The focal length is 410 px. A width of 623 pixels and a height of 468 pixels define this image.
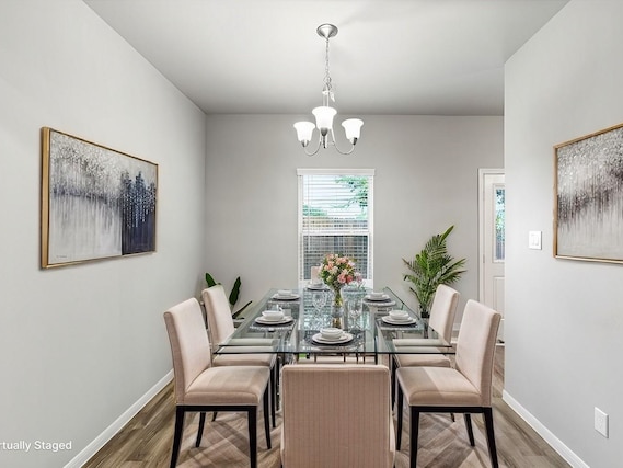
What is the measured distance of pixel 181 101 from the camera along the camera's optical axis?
4054 millimetres

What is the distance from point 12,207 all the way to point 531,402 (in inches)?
131

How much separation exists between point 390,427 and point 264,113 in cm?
399

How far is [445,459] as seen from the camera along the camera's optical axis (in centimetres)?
238

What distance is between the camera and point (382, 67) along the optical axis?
338 cm

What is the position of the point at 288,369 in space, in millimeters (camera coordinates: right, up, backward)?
(-83, -497, -1500)

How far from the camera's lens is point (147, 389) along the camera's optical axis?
131 inches

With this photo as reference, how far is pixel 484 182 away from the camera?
4.87 m

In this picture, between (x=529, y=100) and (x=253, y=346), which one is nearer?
(x=253, y=346)

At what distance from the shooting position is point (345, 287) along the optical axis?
3823mm

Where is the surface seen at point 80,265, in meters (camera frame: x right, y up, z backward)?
(-1.34, -0.18, -2.42)

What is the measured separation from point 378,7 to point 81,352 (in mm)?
2691

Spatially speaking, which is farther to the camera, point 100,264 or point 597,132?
point 100,264

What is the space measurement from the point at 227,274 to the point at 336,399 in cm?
353

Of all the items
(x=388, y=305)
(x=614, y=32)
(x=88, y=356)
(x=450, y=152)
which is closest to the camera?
(x=614, y=32)

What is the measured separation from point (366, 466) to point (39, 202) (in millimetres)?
1947

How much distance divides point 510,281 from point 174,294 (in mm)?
2962

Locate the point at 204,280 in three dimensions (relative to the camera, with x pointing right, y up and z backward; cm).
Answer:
(-124, -53, -478)

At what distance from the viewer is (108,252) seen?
8.84 feet

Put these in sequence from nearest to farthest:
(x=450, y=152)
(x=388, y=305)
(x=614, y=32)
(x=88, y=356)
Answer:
(x=614, y=32) → (x=88, y=356) → (x=388, y=305) → (x=450, y=152)

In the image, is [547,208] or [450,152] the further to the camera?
[450,152]

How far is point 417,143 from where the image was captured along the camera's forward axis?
4871 millimetres

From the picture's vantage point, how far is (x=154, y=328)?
345 cm
